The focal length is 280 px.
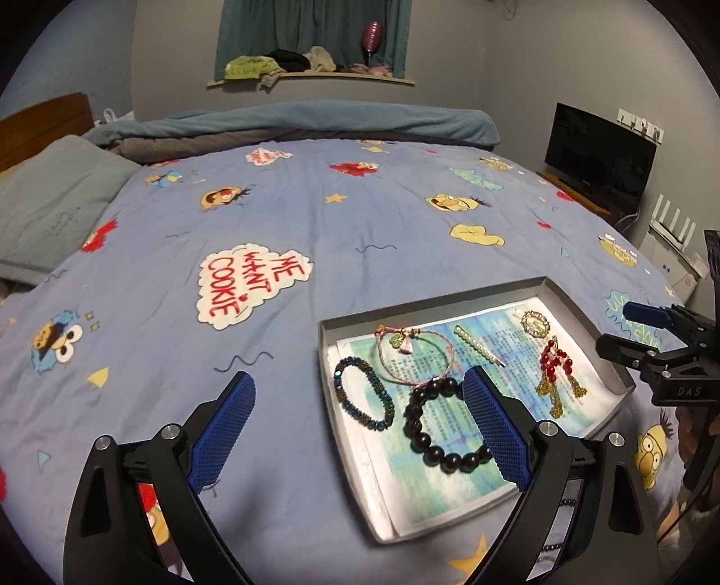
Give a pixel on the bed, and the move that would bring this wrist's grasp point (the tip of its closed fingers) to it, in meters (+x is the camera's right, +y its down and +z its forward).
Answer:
(315,234), offset (-0.068, -0.130, 0.278)

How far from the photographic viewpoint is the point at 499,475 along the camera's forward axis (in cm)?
16.4

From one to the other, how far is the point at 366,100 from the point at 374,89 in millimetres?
118

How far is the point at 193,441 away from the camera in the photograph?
2.50 inches

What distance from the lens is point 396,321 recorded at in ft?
0.89

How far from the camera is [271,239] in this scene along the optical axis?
0.40 metres

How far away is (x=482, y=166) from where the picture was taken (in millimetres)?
799

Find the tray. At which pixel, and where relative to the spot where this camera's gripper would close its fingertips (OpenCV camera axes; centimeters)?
(517,390), offset (15.0, 5.4, 9.4)

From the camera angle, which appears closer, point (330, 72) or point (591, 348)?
point (591, 348)

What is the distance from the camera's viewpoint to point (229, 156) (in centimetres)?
72.2

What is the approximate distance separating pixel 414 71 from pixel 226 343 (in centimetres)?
242.9

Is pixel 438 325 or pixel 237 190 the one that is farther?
pixel 237 190

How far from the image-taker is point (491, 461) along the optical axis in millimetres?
175

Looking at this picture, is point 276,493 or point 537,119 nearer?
point 276,493

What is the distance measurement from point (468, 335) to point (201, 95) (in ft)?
7.44

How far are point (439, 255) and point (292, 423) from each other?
0.969 ft

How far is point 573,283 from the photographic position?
352 millimetres

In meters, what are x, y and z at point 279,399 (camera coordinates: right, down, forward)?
(-0.068, 0.086, 0.216)

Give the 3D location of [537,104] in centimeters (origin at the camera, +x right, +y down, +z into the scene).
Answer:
(123.4, -134.5, 127.7)
